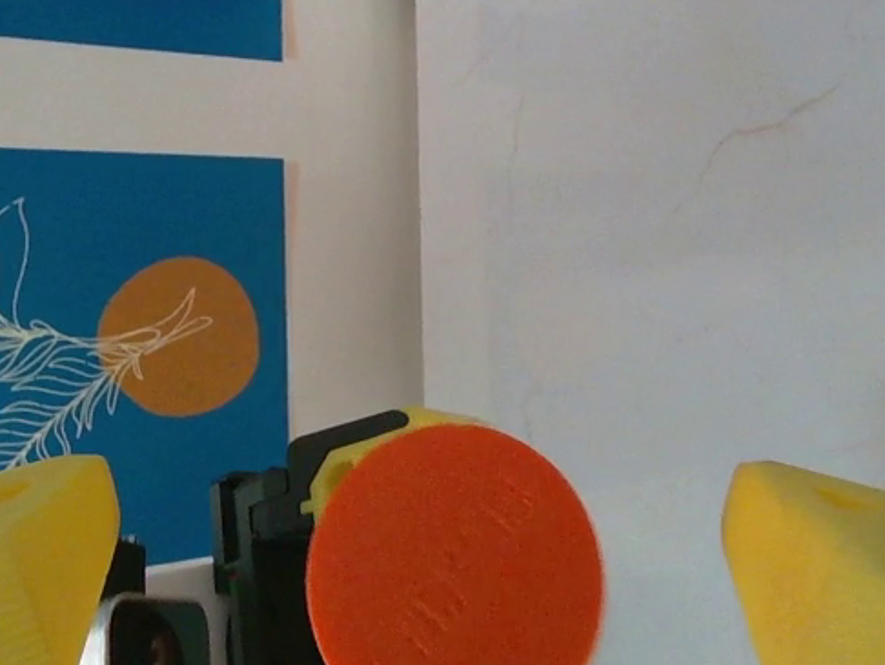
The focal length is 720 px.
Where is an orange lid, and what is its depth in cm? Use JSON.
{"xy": [456, 563], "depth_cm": 12.1}
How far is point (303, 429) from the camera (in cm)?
77.1
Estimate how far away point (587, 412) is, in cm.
50.2
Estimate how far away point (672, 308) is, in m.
0.43
